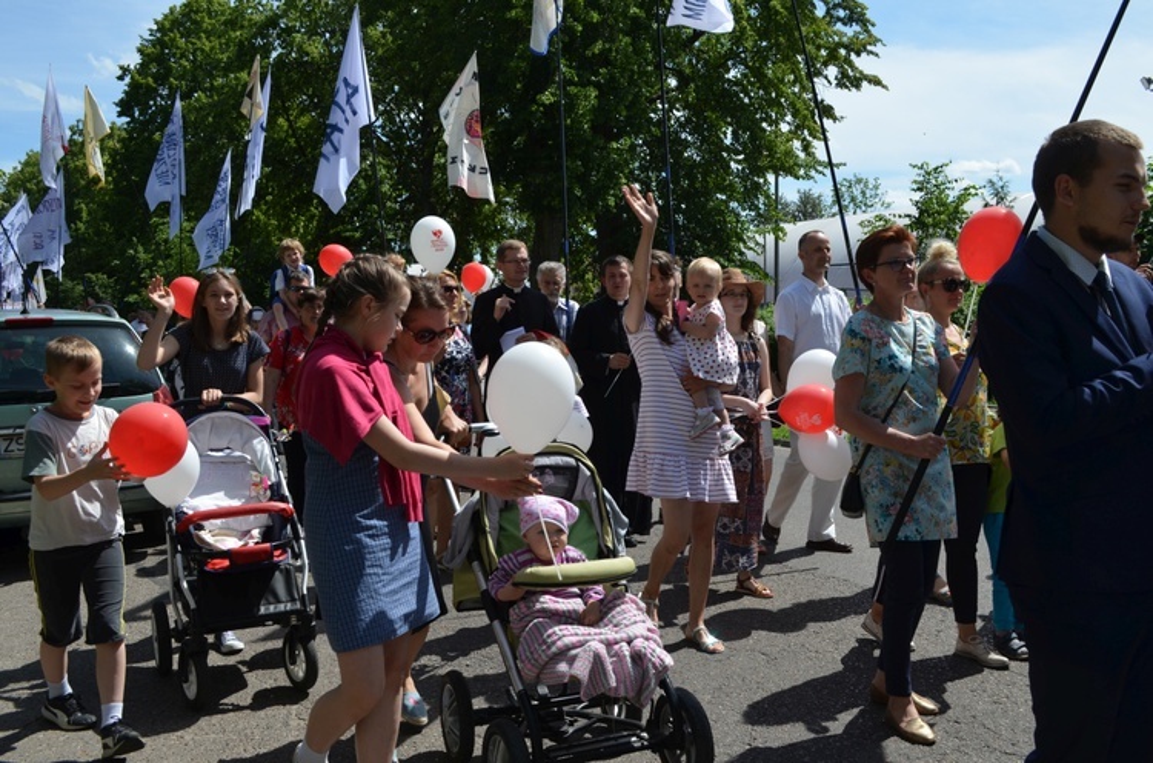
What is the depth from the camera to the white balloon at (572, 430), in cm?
604.3
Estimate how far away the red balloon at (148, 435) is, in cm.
429.3
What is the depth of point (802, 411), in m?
5.734
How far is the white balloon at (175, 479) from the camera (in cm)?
503.1
